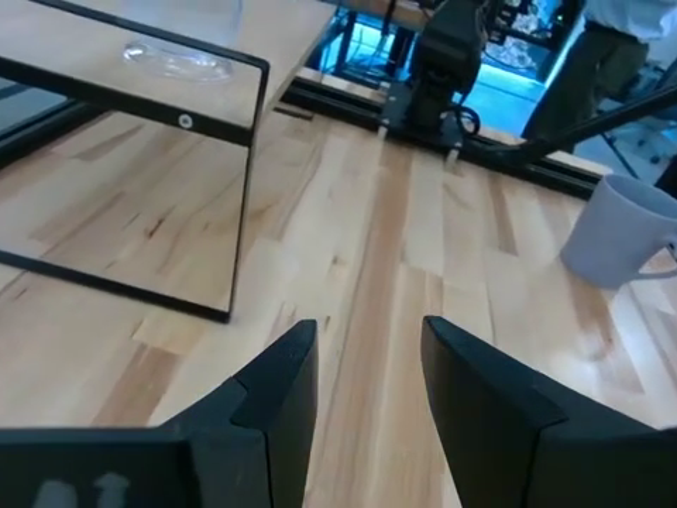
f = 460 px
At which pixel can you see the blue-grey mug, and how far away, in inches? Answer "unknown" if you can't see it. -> [626, 232], 18.1 inches
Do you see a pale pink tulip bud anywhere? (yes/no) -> no
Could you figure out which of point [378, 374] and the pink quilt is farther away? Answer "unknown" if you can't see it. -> unknown
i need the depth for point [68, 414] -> Depth: 9.8 inches.
